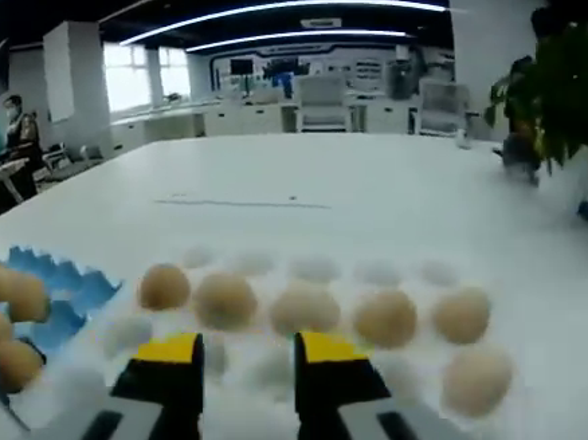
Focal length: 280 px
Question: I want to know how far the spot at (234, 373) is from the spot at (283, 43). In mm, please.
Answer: 7013 mm

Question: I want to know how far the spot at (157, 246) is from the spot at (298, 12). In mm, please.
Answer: 6569 mm

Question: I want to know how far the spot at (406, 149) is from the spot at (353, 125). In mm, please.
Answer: 1957 mm

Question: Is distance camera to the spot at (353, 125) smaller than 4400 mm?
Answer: Yes

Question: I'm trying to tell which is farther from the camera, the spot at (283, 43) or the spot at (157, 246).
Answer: The spot at (283, 43)

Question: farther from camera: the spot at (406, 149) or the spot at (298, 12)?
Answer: The spot at (298, 12)

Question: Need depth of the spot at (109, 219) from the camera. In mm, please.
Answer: 384 mm

